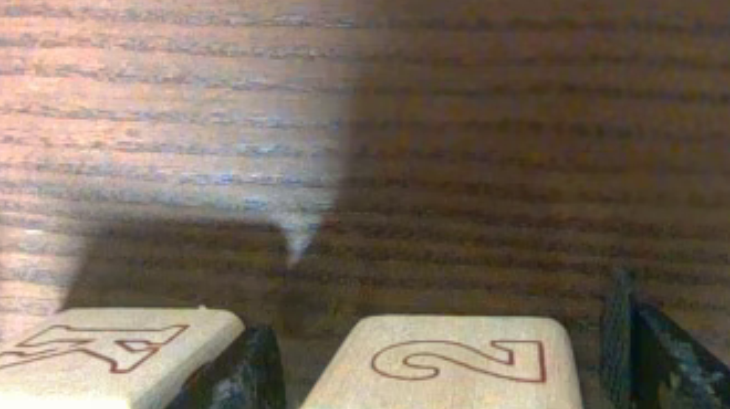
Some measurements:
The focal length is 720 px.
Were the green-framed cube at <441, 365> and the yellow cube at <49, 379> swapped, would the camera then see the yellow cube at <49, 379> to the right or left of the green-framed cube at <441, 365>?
right
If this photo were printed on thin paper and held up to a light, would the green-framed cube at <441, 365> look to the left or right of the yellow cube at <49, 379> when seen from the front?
right
